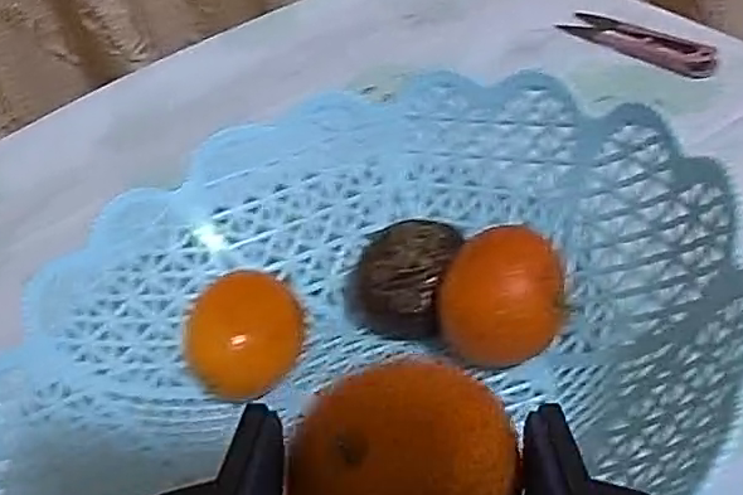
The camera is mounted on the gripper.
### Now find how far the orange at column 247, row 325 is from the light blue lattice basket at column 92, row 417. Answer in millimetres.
Somewhere around 57mm.

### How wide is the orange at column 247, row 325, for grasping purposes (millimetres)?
Somewhere near 39mm.

